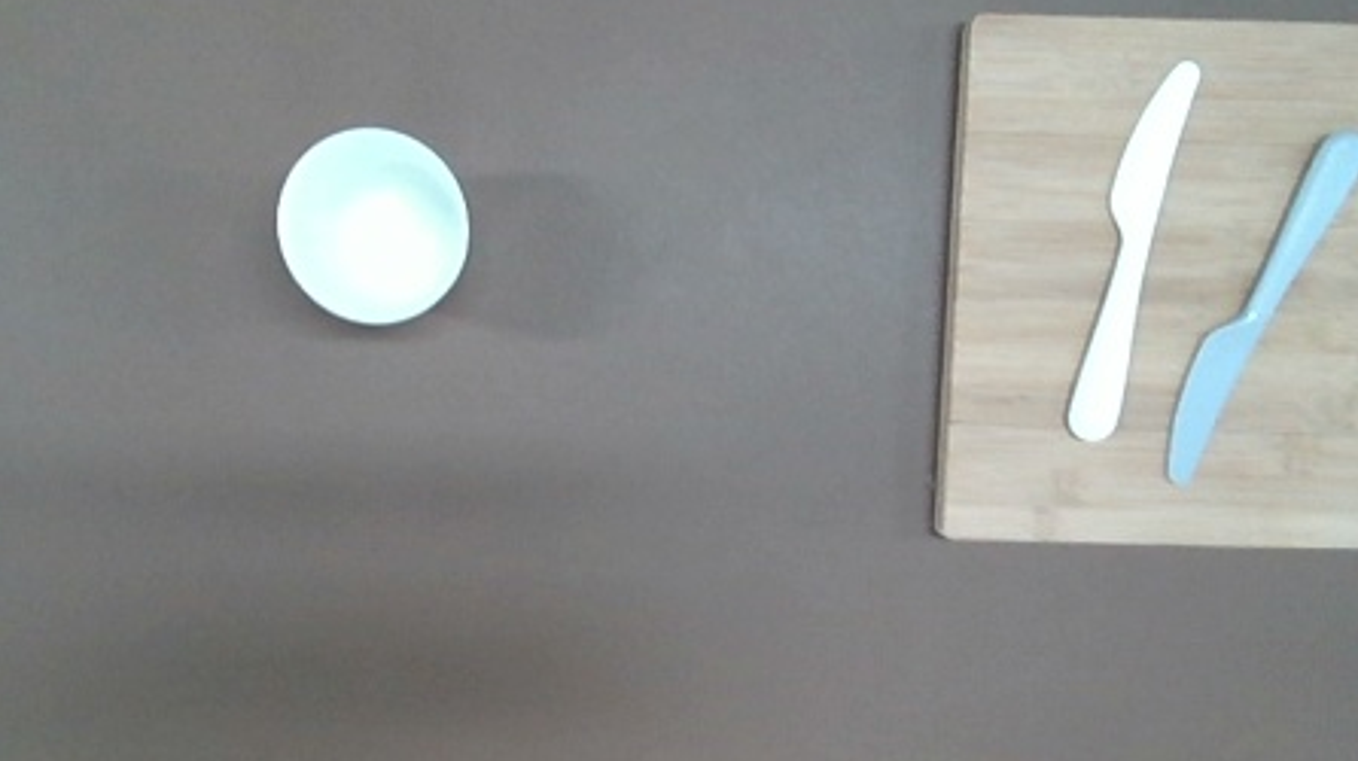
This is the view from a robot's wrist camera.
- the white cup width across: 80 millimeters
